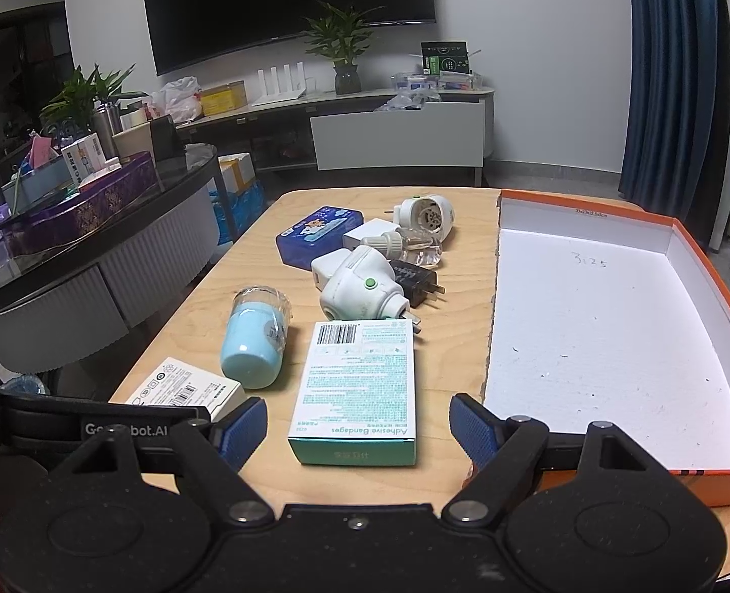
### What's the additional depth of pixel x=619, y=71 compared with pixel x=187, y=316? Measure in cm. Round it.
83

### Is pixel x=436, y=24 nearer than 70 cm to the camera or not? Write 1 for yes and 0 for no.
0

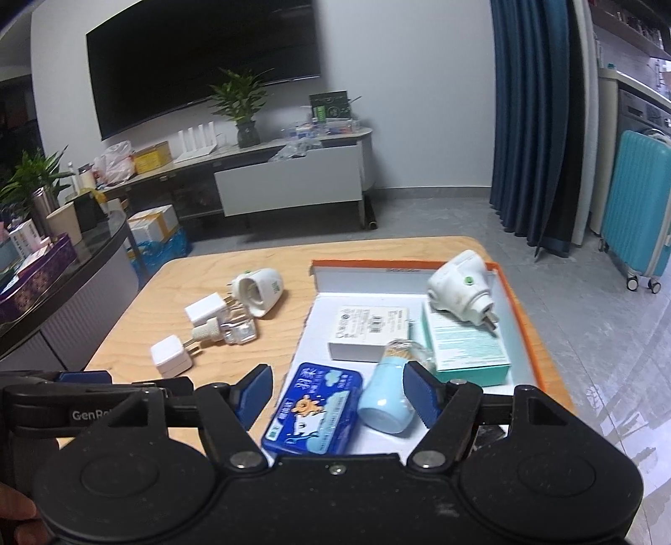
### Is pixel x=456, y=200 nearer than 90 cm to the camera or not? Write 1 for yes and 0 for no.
0

